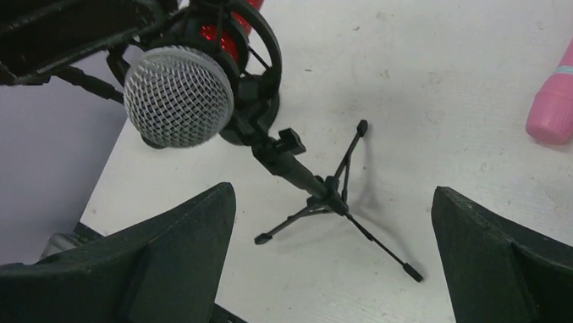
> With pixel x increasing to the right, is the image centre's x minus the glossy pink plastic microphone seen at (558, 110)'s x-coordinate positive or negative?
negative
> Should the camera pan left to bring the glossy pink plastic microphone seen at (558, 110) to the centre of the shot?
no
